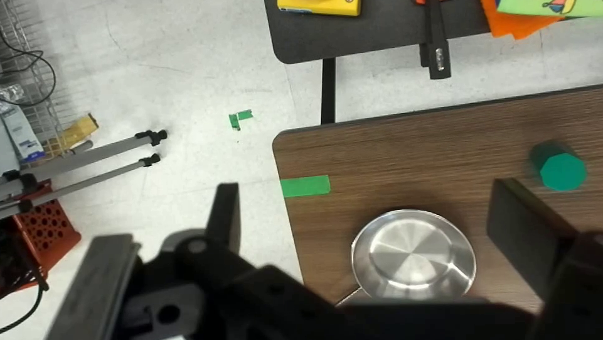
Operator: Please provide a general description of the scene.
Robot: The view looks down past dark gripper parts at a brown wood-grain tabletop, which holds a shiny metal pan, a green object and a strip of green tape. A separate black surface at the top holds a yellow item, a black-handled object and some orange and green items. To the left, a pale floor is visible with metal poles, a wire rack and a basket.
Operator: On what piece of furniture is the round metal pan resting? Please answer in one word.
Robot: Table
Operator: The spot located at column 563, row 170 closer than 70 centimetres to the lens? (yes/no)
Robot: yes
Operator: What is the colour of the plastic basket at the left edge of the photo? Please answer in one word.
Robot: Red
Operator: In terms of depth, which comes first from the camera: the point at column 329, row 334 or the point at column 67, row 114?
Robot: the point at column 329, row 334
